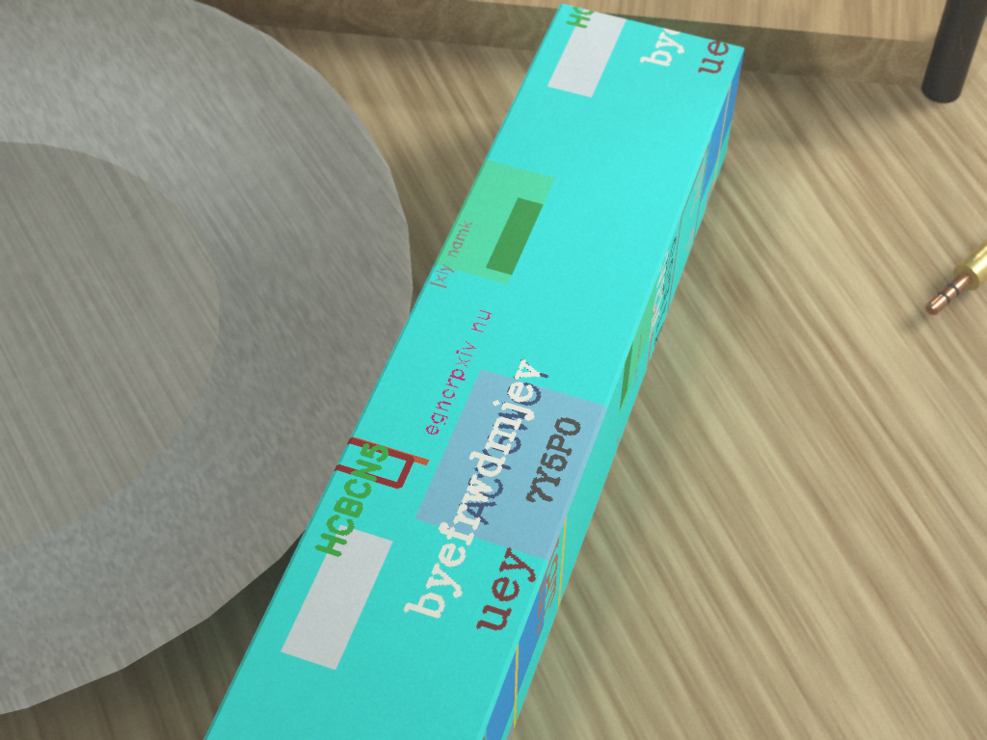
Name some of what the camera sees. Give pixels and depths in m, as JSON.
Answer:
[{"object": "plug", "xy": [964, 278], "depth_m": 0.377}]

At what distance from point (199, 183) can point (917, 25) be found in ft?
0.609

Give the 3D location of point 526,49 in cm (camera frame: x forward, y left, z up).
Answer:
(42.8, -0.9, 8.5)

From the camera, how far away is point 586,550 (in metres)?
0.341

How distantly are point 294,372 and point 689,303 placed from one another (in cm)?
9.5

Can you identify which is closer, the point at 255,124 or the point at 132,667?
the point at 132,667

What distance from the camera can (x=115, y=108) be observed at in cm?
40.4

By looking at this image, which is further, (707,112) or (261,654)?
(707,112)

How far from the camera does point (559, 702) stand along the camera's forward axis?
321 mm

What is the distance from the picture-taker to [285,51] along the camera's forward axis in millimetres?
399

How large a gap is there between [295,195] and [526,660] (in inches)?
5.24

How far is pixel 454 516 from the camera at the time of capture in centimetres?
30.2

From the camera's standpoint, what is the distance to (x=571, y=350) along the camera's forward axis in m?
0.325

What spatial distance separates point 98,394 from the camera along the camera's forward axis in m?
0.359

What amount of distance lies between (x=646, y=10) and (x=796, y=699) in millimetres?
185

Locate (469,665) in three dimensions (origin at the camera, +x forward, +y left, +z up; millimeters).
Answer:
(285, 4, -52)

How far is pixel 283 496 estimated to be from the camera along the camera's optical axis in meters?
0.328

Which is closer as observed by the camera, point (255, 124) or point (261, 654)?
point (261, 654)
